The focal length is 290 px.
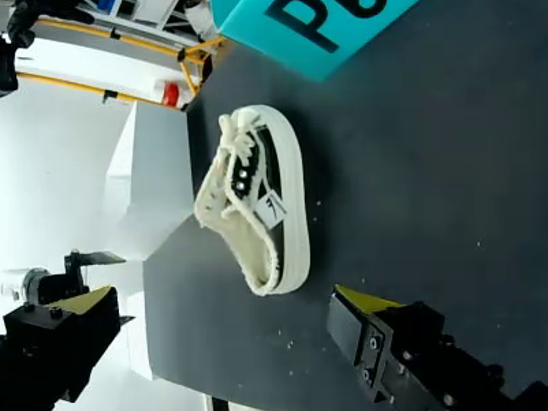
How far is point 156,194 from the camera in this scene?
54.6cm

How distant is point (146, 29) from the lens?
1868mm

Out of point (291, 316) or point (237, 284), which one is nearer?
point (291, 316)

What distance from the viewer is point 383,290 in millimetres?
258

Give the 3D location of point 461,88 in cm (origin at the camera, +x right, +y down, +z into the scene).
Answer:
(17.8, -10.2, 20.9)

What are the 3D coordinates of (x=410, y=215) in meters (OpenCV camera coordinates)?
(0.128, 0.010, 0.248)

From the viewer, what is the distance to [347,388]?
261 millimetres

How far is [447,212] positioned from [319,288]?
6.53 inches

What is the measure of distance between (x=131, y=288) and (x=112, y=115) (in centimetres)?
122.9

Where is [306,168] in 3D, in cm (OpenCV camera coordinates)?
(4.1, -4.6, 35.8)

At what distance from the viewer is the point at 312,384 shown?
0.973 feet

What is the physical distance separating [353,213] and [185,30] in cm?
267.0

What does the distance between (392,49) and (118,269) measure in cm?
171.4

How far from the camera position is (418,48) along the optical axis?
0.790 ft

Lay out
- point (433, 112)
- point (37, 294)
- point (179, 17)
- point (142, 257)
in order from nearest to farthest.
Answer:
point (433, 112), point (37, 294), point (142, 257), point (179, 17)

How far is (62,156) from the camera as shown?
1.456 meters

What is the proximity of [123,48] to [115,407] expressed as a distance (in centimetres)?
259.6

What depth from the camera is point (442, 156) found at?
0.741ft

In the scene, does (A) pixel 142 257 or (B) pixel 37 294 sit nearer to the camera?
(B) pixel 37 294

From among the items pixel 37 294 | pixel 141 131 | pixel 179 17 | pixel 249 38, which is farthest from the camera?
pixel 179 17

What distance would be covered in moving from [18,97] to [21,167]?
0.565 meters

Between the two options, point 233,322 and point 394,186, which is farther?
point 233,322

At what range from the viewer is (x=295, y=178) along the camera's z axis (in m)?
0.348
